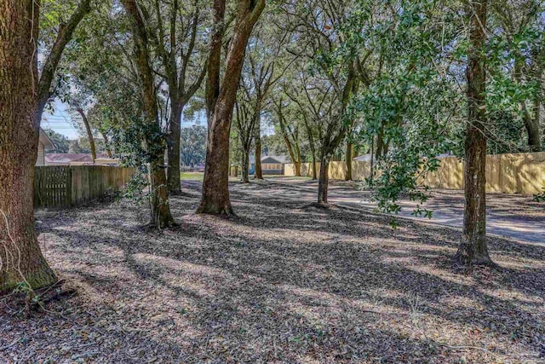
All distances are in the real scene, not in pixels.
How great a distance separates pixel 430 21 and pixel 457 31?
0.93 m

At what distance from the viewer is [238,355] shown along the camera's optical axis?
8.36ft

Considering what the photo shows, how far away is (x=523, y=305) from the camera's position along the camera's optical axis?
11.4 ft

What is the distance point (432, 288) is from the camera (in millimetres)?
3879

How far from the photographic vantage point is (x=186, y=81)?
16.2m

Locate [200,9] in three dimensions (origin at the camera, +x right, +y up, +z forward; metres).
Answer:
(-2.16, 5.16, 10.01)

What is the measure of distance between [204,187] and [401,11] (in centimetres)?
532

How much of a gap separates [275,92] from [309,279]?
20481 mm

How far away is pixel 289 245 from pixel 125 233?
305 centimetres

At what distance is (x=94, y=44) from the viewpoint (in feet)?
24.0

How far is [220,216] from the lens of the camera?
7.50 metres

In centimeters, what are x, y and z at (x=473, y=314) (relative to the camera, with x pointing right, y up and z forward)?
(198, -130, 328)

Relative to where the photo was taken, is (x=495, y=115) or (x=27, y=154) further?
(x=495, y=115)

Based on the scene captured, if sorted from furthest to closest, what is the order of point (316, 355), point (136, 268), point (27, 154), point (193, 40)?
1. point (193, 40)
2. point (136, 268)
3. point (27, 154)
4. point (316, 355)

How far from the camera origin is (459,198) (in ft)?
43.9

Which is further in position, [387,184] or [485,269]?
[485,269]

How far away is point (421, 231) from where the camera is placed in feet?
23.0

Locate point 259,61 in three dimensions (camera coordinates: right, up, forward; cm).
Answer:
(-70, 635, 1766)

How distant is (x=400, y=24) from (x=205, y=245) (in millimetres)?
4150

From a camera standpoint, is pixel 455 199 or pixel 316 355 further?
pixel 455 199

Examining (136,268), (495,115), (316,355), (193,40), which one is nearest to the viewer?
(316,355)

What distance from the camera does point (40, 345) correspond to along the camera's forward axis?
2572 mm

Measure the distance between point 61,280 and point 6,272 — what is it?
19.8 inches
